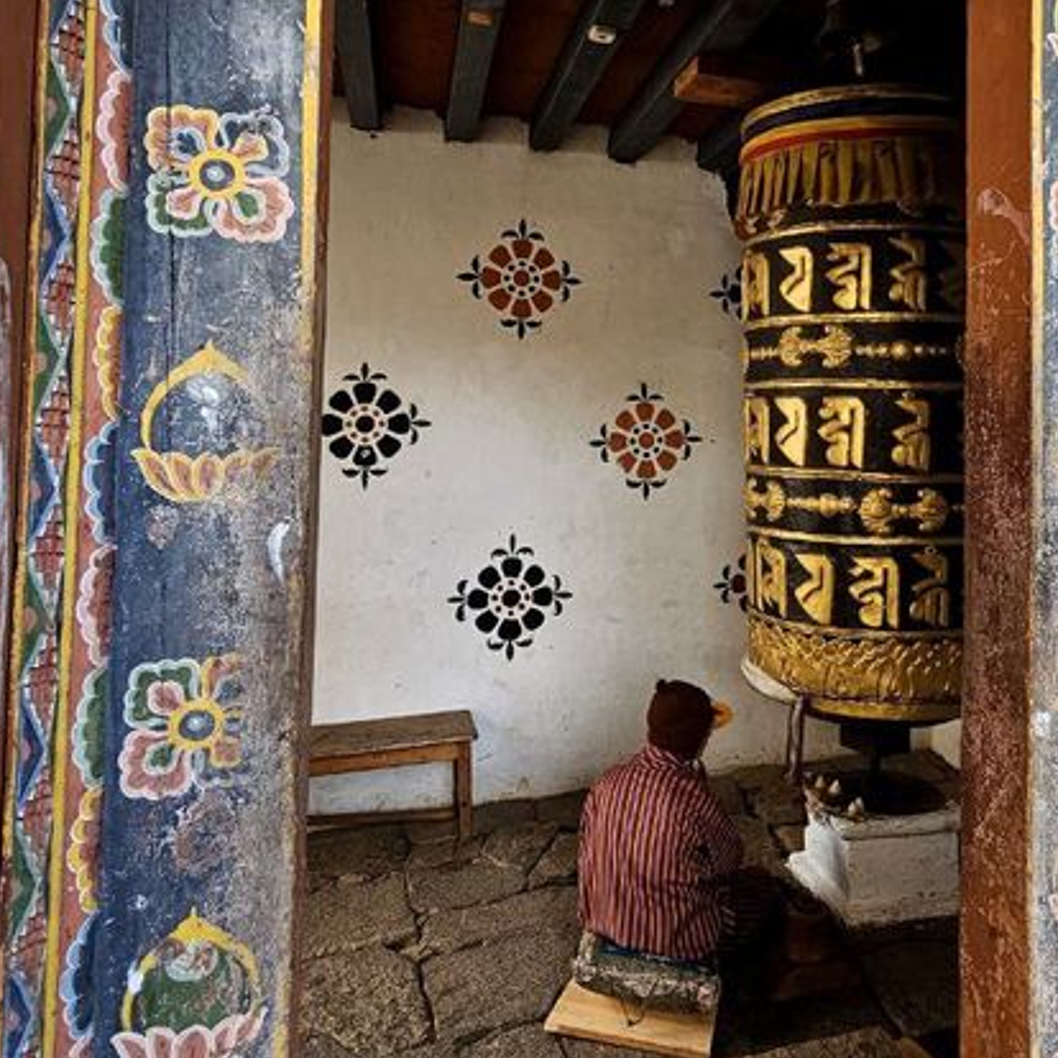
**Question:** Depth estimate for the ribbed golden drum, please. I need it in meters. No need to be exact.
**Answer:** 2.6m.

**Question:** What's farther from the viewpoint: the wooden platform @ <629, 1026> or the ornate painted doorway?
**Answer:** The wooden platform is the farther one.

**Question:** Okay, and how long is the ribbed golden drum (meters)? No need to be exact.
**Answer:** Around 1.5m, longest side.

